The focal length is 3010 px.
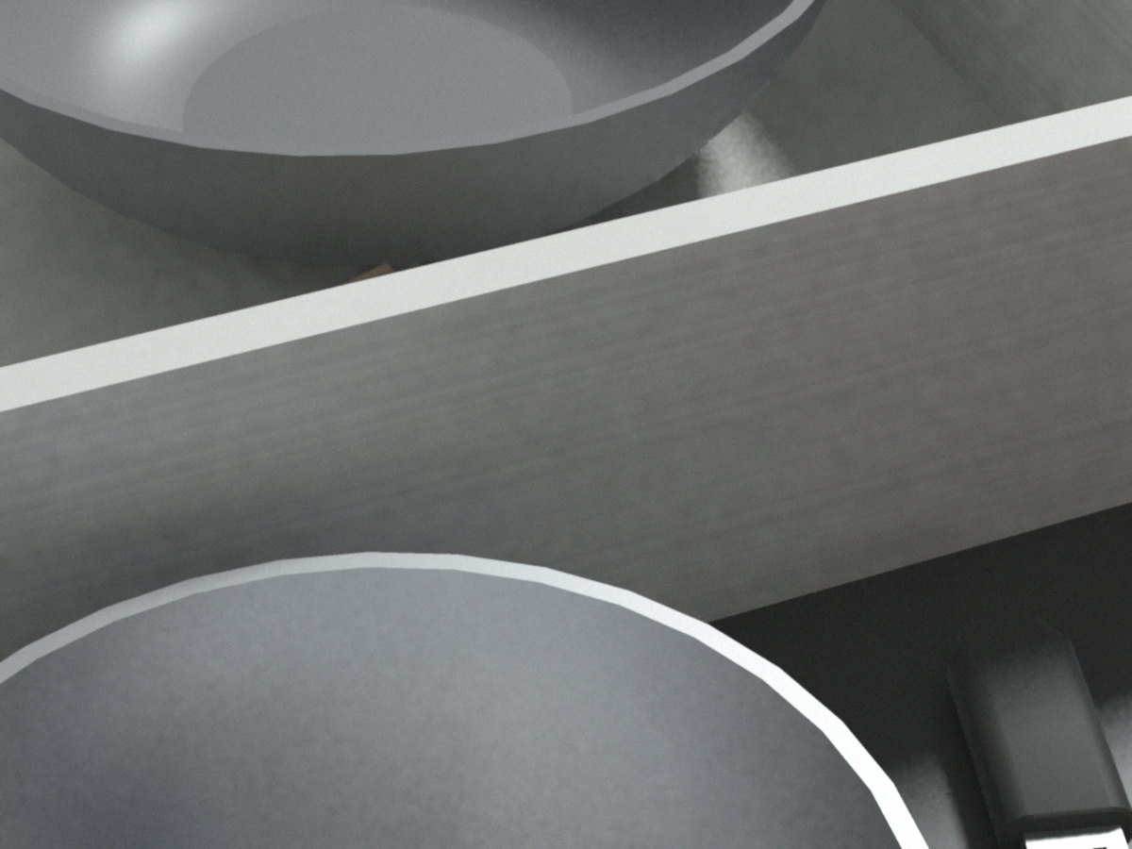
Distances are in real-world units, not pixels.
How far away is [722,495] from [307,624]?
0.08m

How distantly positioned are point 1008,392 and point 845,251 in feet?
0.15

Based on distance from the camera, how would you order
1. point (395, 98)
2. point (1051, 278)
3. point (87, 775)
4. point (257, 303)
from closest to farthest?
1. point (87, 775)
2. point (1051, 278)
3. point (257, 303)
4. point (395, 98)

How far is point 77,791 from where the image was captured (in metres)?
0.40

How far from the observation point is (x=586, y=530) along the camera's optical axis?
1.474 ft

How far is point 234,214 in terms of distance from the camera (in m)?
0.49

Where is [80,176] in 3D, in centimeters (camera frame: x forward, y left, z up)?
(49.7, 8.0, 4.1)

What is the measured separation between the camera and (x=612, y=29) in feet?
1.92

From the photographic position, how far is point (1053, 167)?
440 mm

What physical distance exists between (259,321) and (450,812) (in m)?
0.07

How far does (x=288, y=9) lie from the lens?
59.6cm

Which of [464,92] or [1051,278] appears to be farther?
[464,92]

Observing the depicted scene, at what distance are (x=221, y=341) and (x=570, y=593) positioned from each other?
0.06 meters

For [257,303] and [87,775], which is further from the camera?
[257,303]

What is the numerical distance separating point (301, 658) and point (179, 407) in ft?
0.13

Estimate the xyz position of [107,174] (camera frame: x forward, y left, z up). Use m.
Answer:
(0.489, 0.075, 0.041)

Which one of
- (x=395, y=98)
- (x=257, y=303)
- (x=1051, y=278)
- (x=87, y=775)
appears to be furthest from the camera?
(x=395, y=98)

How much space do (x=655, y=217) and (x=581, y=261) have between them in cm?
1.5

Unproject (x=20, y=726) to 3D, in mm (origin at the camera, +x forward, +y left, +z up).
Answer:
(394, 71, -40)

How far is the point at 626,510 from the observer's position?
1.476ft

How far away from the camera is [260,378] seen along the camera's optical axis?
40.8 cm

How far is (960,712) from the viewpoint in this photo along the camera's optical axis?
0.45 meters

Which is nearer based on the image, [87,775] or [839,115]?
[87,775]
